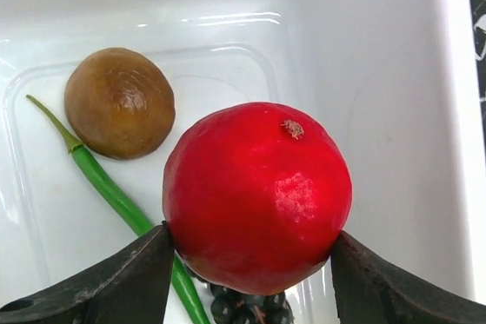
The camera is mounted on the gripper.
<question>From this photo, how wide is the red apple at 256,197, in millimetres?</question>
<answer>roughly 65 mm</answer>
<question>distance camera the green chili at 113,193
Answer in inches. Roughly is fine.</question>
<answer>Looks like 11 in.</answer>
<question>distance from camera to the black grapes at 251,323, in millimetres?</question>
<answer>Estimated at 275 mm.</answer>
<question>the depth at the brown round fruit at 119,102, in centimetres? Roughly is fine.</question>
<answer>Looks like 25 cm.</answer>
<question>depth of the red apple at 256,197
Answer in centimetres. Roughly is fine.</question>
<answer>Its depth is about 12 cm.</answer>
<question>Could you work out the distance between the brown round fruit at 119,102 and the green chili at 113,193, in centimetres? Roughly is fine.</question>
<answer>About 7 cm.</answer>
